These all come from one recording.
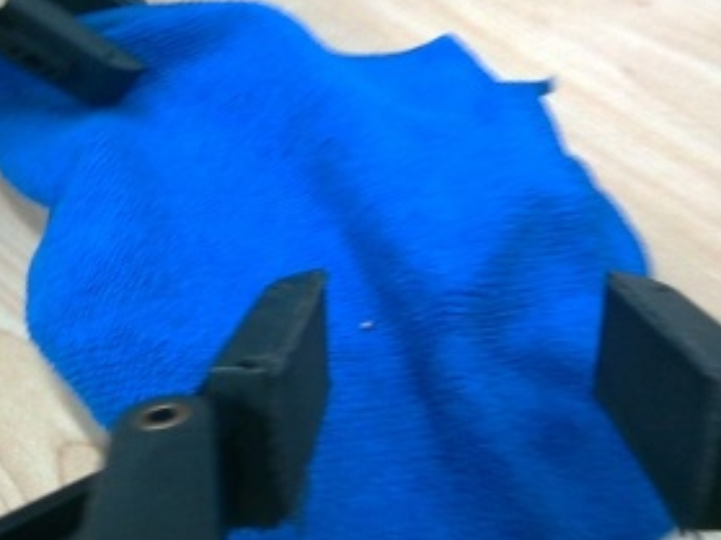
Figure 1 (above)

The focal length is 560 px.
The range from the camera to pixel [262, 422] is 6.9 centimetres.
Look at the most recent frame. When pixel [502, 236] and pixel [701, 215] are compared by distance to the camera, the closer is pixel [502, 236].
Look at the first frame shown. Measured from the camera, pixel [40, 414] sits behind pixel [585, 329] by 2.1 centimetres.
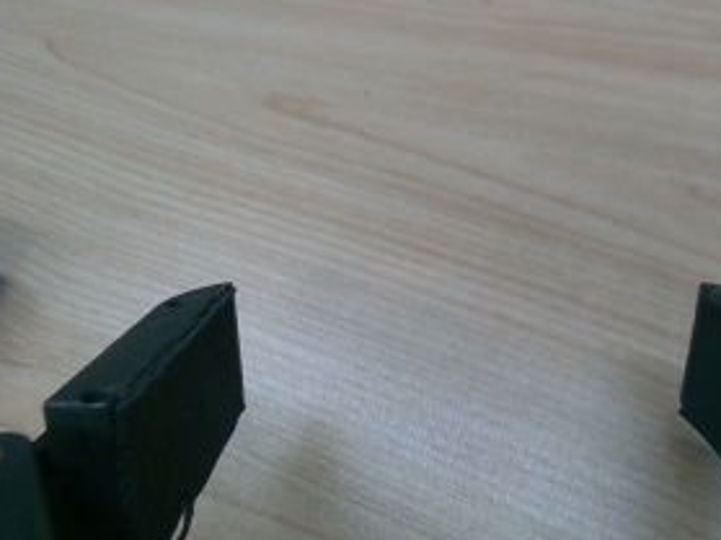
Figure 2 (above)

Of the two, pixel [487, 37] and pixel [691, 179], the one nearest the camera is pixel [691, 179].
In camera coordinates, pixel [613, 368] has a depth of 11.0 centimetres.
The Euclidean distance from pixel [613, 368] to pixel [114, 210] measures 13.2 centimetres.
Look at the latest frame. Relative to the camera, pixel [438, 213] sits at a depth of 13.7 centimetres.
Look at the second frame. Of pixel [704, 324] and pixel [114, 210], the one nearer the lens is pixel [704, 324].
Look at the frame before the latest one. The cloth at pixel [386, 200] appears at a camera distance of 16.3 centimetres.
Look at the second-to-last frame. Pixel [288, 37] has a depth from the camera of 20.0 centimetres.
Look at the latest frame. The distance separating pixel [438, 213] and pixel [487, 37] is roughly 6.4 centimetres.
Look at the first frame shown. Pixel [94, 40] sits 18.8 centimetres from the camera.
